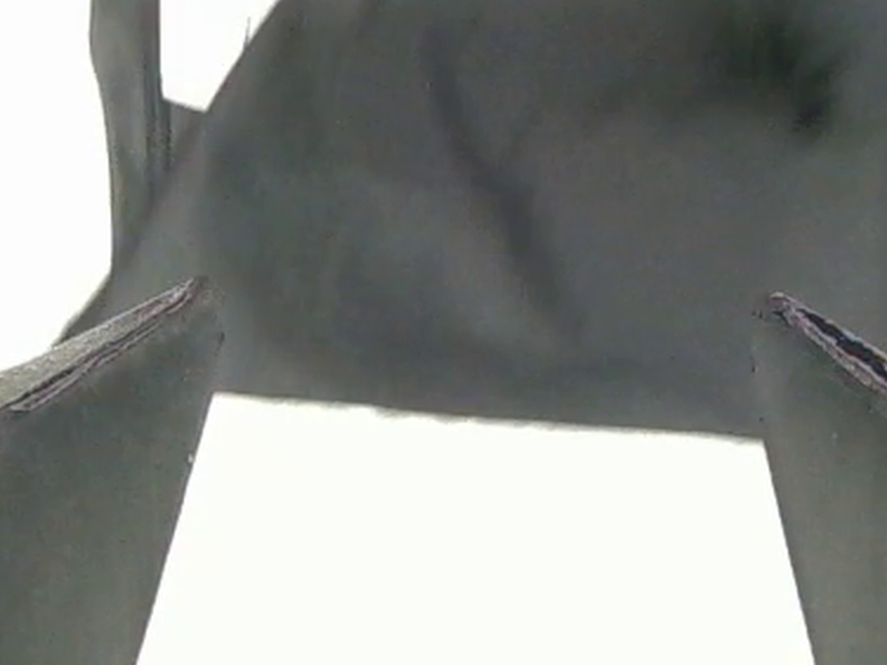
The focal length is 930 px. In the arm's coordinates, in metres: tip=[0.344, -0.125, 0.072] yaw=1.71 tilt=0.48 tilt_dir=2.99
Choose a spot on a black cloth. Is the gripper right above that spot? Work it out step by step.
Black cloth: at (713, 55)
Going straight down, the gripper lands at: (453, 161)
Offset right in the image ~ 0.058 m
Offset up in the image ~ 0.023 m
Image right, in the arm's axes = (cos(yaw), sin(yaw)) = (cos(1.71), sin(1.71)) = (-0.139, 0.990)
Image up, in the arm's axes = (-sin(yaw), cos(yaw)) = (-0.990, -0.139)
Move = offset right * image right + offset up * image up = 0.058 * (-0.139, 0.990) + 0.023 * (-0.990, -0.139) = (-0.031, 0.054) m
Target = tip + move = (0.344, -0.125) + (-0.031, 0.054) = (0.313, -0.071) m
Length of the move = sqrt((-0.031)**2 + 0.054**2) = 0.062 m
Lined up (within 0.02 m)? 0.062 >= 0.02, so no
